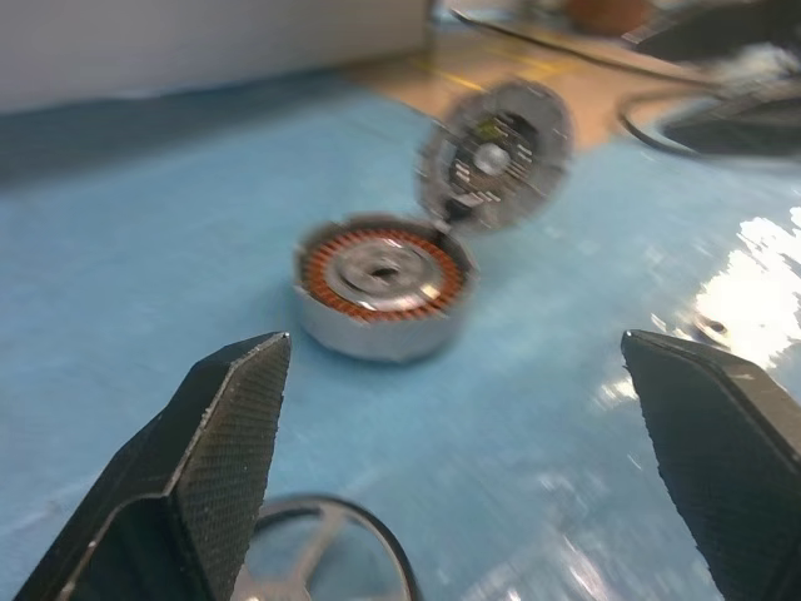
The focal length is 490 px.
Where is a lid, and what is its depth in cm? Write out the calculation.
Location: (496, 155)
Endpoints: (435, 218), (557, 96)
Span in pixels = sqrt((557 - 435)^2 + (218 - 96)^2) = 173 px
Actual span ≈ 8.7 cm
Distance = focal length * actual span / span in pixels = 490 * 8.7 / 173 = 24.6 cm
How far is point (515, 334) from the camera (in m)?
0.260
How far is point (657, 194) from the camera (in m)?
0.383
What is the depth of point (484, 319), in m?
0.266
